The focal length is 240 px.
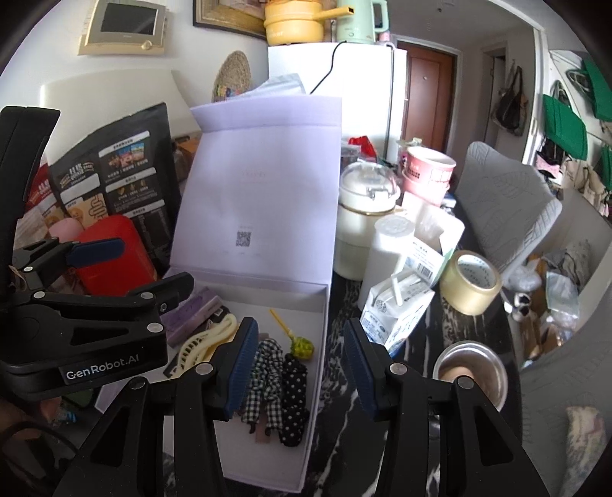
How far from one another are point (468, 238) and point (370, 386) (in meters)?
0.534

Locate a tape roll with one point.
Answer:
(471, 281)

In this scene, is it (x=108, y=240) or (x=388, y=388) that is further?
(x=108, y=240)

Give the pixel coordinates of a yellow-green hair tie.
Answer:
(300, 346)

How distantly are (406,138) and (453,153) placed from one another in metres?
0.781

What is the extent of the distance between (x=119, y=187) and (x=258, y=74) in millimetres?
827

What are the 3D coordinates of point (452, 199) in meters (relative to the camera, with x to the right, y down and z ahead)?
(0.419, -0.171, 0.540)

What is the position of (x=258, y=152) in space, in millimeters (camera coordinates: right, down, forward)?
(-60, -153, 304)

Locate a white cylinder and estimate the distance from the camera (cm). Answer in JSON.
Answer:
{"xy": [386, 260], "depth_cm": 24.5}

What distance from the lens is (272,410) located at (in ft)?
0.609

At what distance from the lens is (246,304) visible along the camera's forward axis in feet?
1.049

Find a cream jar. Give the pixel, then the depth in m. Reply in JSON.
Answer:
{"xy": [365, 229], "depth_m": 0.283}

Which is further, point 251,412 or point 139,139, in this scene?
point 139,139

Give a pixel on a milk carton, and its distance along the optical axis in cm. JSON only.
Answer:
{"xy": [398, 309], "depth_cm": 17.0}

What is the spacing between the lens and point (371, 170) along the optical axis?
278mm

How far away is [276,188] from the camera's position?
0.292 meters

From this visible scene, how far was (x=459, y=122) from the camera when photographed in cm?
225.9

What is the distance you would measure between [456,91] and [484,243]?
11.068 feet

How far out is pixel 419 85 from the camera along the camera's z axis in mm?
2409

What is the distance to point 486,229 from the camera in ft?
1.483

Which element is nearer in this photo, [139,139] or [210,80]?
[139,139]

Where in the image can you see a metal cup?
[472, 374]

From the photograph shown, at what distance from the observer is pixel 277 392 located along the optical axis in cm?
20.4
